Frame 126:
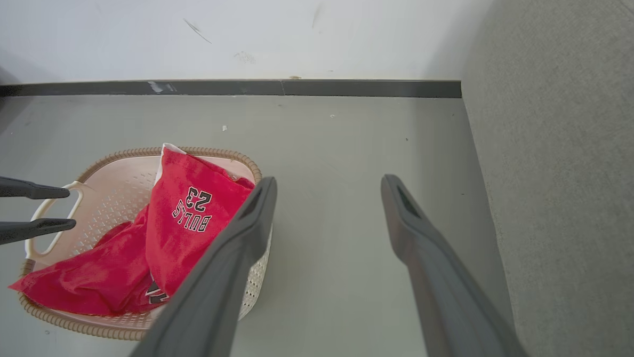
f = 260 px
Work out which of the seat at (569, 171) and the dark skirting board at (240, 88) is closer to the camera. The seat.
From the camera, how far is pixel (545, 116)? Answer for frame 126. 225 mm.
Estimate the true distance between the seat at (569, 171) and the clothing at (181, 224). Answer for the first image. 428 mm.
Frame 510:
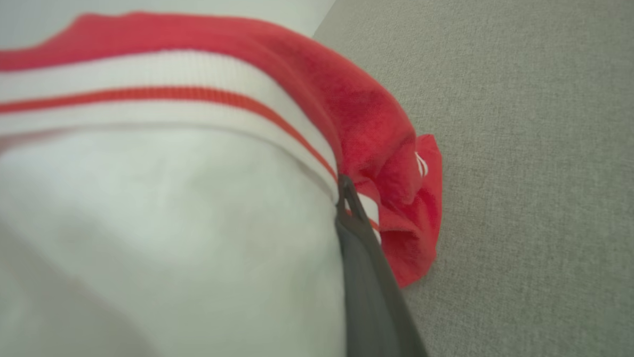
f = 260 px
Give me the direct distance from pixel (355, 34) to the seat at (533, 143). 278 mm.
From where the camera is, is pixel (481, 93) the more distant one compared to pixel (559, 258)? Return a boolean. True
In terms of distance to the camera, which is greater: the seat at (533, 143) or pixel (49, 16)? Pixel (49, 16).
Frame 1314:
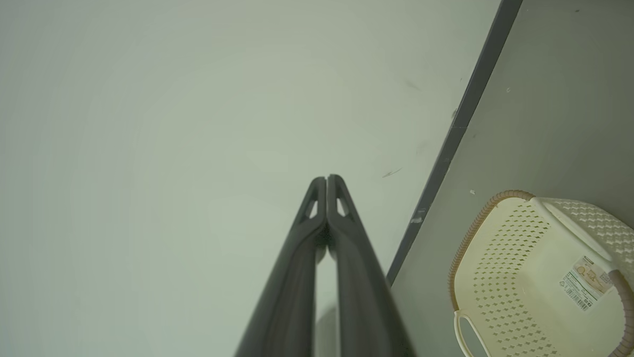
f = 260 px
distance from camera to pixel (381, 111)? 604 mm.
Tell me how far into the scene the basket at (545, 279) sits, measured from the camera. 435 mm.
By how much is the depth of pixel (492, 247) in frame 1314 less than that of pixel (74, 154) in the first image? 117 mm.
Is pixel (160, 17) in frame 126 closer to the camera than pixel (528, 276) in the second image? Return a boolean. False
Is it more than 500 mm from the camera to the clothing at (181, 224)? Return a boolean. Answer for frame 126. False
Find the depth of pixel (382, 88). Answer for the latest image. 566 mm.
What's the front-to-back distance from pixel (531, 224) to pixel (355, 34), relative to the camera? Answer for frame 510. 214 mm.
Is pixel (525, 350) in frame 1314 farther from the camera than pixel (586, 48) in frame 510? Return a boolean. True
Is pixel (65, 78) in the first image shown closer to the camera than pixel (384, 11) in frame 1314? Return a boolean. False
